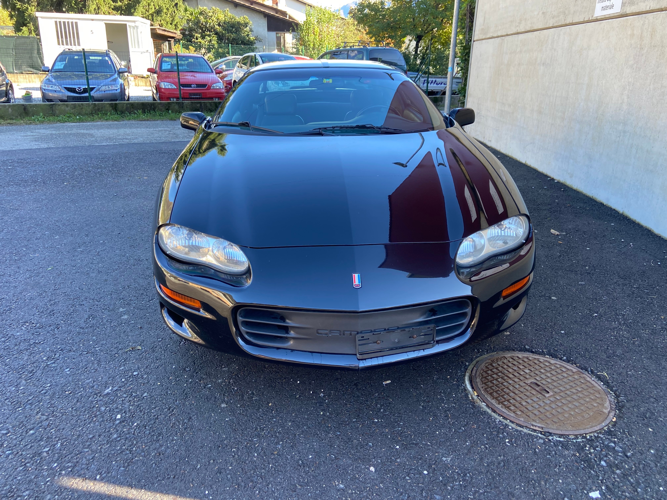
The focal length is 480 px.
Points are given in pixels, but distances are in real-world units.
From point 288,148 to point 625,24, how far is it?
436 centimetres

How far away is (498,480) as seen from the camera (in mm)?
1871

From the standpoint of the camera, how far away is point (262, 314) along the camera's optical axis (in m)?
2.08

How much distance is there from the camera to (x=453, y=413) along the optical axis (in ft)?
7.34

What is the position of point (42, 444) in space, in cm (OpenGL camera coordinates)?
(-123, -82, -204)

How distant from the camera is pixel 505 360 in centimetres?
263

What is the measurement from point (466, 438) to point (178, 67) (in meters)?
13.1

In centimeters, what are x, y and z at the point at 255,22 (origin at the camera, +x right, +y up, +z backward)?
(-521, 1514, -3209)

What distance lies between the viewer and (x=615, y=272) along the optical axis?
3.75 metres

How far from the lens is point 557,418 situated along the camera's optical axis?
7.23 ft

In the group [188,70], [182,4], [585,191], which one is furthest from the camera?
[182,4]

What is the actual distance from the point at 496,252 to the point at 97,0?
105 feet

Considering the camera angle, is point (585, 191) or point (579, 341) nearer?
point (579, 341)

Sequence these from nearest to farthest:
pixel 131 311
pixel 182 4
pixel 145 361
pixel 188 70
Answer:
pixel 145 361
pixel 131 311
pixel 188 70
pixel 182 4

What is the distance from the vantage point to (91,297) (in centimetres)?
329

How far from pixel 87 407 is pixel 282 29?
115ft

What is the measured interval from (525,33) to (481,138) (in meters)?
2.39

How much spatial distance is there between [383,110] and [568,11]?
432cm

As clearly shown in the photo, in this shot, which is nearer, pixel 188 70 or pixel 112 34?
pixel 188 70

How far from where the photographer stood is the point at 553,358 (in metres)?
2.65

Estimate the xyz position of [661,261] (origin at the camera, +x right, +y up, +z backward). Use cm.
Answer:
(268, -10, -395)

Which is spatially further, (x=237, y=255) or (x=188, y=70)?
(x=188, y=70)

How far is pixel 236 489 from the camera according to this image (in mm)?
1844
